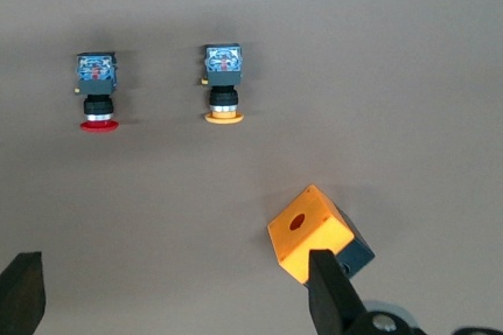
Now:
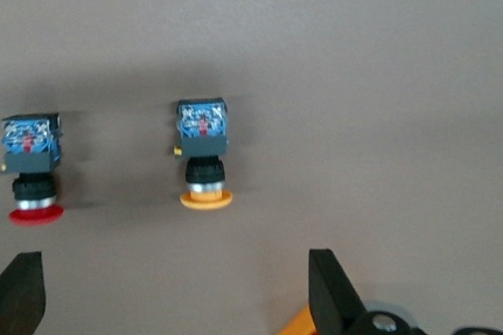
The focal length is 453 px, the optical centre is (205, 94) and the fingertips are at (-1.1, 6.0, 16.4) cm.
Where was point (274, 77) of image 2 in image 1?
[278, 29]
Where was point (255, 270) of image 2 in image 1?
[257, 172]
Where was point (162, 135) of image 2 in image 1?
[193, 70]
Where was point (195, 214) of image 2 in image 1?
[215, 128]
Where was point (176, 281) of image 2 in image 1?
[198, 178]
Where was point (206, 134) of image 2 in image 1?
[226, 69]
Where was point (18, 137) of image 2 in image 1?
[88, 68]
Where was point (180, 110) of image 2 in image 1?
[207, 51]
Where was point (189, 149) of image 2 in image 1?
[213, 80]
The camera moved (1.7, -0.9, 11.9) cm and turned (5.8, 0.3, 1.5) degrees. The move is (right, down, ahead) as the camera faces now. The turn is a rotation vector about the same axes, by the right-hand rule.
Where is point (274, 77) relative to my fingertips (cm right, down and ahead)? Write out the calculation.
In image 1: (278, 29)
Lens distortion: small
Without the rotation = (278, 29) rotated by (-5.8, -0.3, -1.5) degrees = (274, 73)
Disparity in y = 73 - 77 = -4 px, too small to triangulate
Depth by eye: about 34.6 cm
Right of the camera = (x - centre x) * depth / focal length = (274 - 205) * 34.6 / 453 = 5.3 cm
Down from the camera = (y - centre y) * depth / focal length = (77 - 94) * 34.6 / 453 = -1.3 cm
From the fingertips = (right, down, depth) - fingertips = (5.3, -1.3, 34.6) - (-1.1, 6.0, 16.4) = (6.4, -7.3, 18.2) cm
If I closed now, would that point be between the fingertips? no
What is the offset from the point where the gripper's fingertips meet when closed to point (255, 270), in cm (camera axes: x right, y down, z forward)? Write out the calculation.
In image 1: (257, 172)
Lens distortion: small
Without the rotation = (257, 172) rotated by (-5.8, -0.3, -1.5) degrees = (258, 219)
Disparity in y = 219 - 270 = -51 px
Pixels from centre = 219 - 94 = 125 px
Depth = (focal length * move down - pixels from centre * move ahead) / disparity = (453 * (-0.9) - 125 * 11.9) / (-51) = (-407.7 - 1487.5) / (-51) = -1895.2 / (-51) = 37.2 cm
Right of the camera = (x - centre x) * depth / focal length = (255 - 205) * 37.2 / 453 = 4.1 cm
Down from the camera = (y - centre y) * depth / focal length = (270 - 94) * 37.2 / 453 = 14.5 cm
From the fingertips = (right, down, depth) - fingertips = (4.1, 14.5, 37.2) - (-1.1, 6.0, 16.4) = (5.2, 8.5, 20.8) cm
If I closed now, would that point be between the fingertips? no
